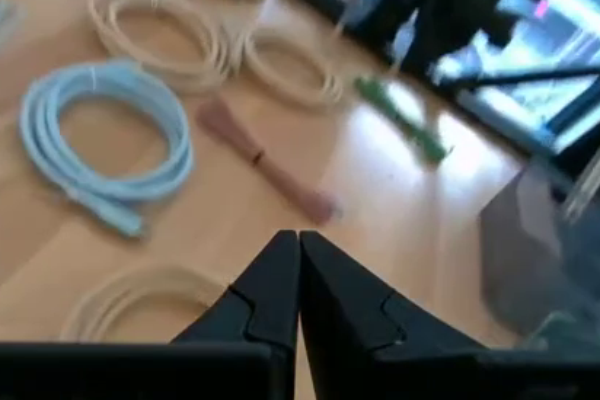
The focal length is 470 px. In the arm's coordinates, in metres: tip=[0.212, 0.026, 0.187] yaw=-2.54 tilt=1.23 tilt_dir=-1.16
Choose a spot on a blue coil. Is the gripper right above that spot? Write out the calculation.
Blue coil: pixel (102, 137)
Going straight down, the gripper lands: below the image
Offset right in the image ~ -0.045 m
Offset up in the image ~ 0.226 m
Image right, in the arm's axes = (cos(yaw), sin(yaw)) = (cos(-2.54), sin(-2.54)) = (-0.824, -0.566)
Image up, in the arm's axes = (-sin(yaw), cos(yaw)) = (0.566, -0.824)
Move = offset right * image right + offset up * image up = -0.045 * (-0.824, -0.566) + 0.226 * (0.566, -0.824) = (0.165, -0.161) m
Goal = tip + move = (0.212, 0.026) + (0.165, -0.161) = (0.377, -0.135) m
Length of the move = sqrt(0.165**2 + (-0.161)**2) = 0.231 m
Lined up (within 0.02 m)? 0.231 >= 0.02, so no
